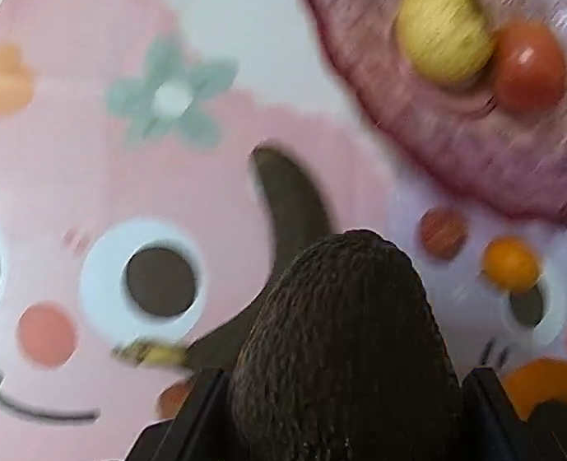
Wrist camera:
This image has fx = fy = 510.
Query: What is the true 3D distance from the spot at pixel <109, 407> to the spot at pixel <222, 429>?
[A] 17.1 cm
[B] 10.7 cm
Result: [A] 17.1 cm
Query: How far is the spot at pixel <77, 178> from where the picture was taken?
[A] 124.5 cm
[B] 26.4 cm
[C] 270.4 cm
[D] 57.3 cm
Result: [B] 26.4 cm
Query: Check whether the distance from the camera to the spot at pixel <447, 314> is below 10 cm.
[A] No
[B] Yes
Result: [A] No
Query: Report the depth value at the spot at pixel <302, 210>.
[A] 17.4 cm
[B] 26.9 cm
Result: [B] 26.9 cm
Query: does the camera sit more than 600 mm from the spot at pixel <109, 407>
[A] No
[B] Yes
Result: [A] No
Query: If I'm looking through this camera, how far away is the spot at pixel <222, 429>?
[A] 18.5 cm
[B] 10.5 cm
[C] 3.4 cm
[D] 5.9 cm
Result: [B] 10.5 cm
